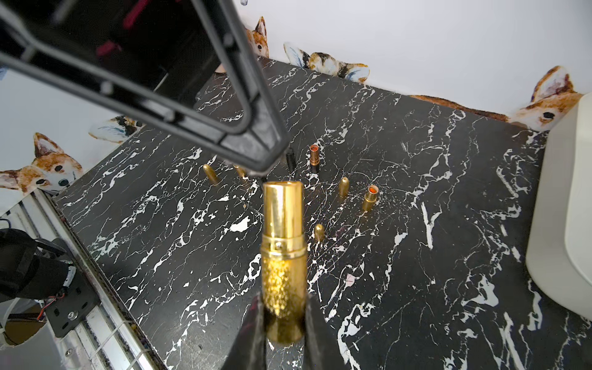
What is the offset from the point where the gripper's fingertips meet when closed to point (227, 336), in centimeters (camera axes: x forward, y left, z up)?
(21.9, 9.1, -16.1)

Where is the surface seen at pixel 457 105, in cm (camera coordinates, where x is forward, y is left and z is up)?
(49.7, -41.1, 18.2)

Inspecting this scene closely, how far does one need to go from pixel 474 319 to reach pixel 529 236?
0.533 feet

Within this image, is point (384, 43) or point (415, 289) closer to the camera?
point (415, 289)

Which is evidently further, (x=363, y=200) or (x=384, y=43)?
(x=384, y=43)

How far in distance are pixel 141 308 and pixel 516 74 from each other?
2.654 feet

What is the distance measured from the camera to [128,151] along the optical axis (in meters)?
0.571

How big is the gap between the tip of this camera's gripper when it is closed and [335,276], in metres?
0.267

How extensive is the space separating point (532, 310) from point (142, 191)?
2.357ft

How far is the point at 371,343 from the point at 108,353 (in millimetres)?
405

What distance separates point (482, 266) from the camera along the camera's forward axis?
1.028 ft

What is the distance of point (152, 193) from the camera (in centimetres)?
48.1

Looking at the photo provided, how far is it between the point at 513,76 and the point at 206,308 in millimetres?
704

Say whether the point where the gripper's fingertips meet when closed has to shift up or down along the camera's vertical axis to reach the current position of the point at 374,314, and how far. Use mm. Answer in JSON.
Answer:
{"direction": "down", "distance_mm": 123}

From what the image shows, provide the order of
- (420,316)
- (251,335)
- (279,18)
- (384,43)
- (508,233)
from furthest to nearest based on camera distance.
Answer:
1. (279,18)
2. (384,43)
3. (508,233)
4. (420,316)
5. (251,335)

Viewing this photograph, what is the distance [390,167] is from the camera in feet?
1.397

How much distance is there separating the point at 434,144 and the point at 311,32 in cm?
44.5

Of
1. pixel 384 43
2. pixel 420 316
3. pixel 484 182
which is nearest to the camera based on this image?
pixel 420 316

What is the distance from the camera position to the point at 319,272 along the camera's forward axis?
1.124 ft

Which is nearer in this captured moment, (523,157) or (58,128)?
(523,157)

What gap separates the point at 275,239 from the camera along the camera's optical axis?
78 mm

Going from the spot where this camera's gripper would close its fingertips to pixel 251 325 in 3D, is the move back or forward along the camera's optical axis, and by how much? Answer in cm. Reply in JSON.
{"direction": "back", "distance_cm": 2.5}

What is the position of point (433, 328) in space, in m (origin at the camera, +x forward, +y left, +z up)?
(0.285, -0.201, -0.182)

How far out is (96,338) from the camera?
1.140ft

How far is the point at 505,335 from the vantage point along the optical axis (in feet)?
0.887

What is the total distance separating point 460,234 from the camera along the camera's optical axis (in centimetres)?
34.2

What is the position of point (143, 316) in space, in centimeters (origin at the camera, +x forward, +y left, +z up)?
(34.7, 24.1, -20.2)
